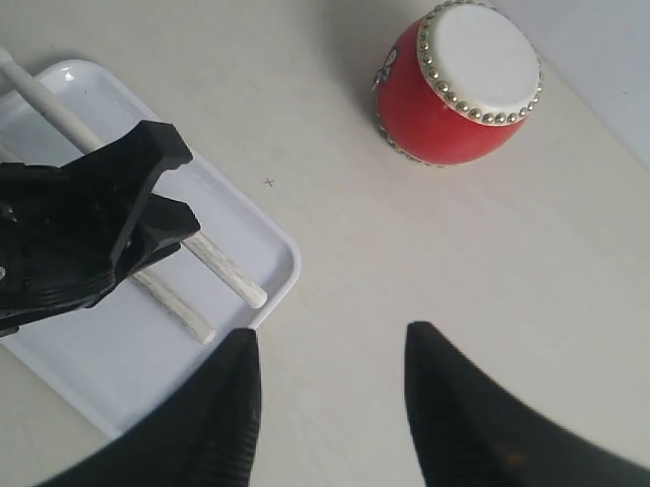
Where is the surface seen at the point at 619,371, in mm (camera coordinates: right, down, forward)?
(291, 146, 498)

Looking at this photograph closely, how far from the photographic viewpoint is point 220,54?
0.47m

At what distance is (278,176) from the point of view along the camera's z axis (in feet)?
1.48

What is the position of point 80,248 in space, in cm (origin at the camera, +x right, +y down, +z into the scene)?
(-10.9, 1.1, 22.7)

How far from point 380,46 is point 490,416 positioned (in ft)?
1.67

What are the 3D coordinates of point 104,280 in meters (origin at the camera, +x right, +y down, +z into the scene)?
(-0.101, 0.026, 0.232)

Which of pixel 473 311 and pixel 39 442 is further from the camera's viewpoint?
pixel 473 311

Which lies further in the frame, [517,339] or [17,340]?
[517,339]

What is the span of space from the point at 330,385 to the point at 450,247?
6.95 inches

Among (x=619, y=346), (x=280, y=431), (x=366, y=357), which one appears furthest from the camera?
(x=619, y=346)

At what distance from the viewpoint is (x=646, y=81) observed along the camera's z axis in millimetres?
543

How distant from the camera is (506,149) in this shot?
1.784 feet

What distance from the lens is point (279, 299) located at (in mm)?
411

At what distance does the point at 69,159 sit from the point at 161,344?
0.531 feet

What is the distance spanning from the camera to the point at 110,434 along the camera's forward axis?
346 mm

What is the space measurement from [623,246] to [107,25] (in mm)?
564

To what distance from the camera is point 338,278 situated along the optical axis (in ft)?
1.43

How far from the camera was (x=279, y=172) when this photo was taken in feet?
1.48

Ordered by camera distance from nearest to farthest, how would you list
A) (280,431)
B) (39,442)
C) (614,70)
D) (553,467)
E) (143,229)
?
(553,467) → (143,229) → (39,442) → (280,431) → (614,70)

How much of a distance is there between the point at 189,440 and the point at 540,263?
49.8 cm

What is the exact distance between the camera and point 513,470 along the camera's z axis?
62mm

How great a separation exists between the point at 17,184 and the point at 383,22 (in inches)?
17.04

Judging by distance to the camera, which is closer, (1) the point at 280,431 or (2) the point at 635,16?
(1) the point at 280,431
